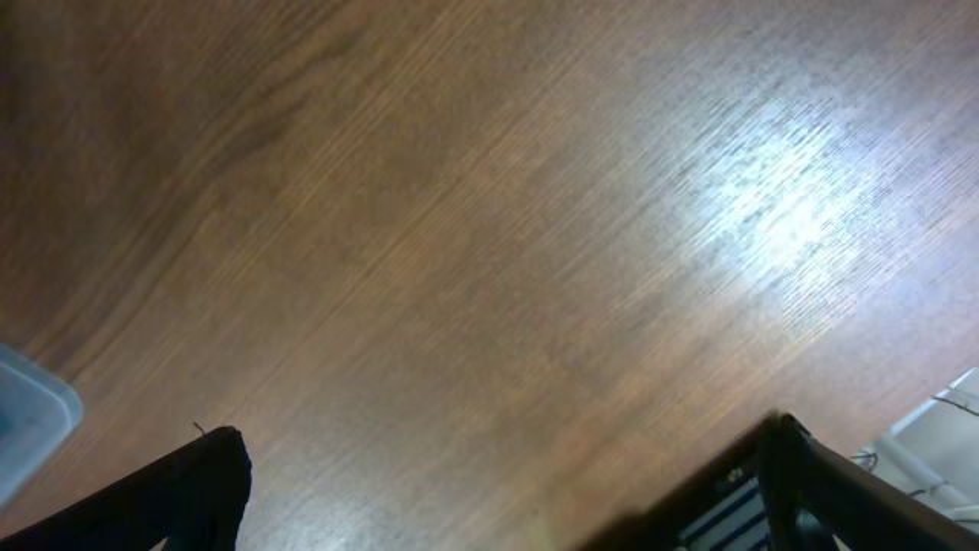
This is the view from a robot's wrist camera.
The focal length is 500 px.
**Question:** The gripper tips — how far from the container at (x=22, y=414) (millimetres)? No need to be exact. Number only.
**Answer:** 306

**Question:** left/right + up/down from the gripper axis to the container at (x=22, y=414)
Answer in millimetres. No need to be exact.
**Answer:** left: 251 and down: 109

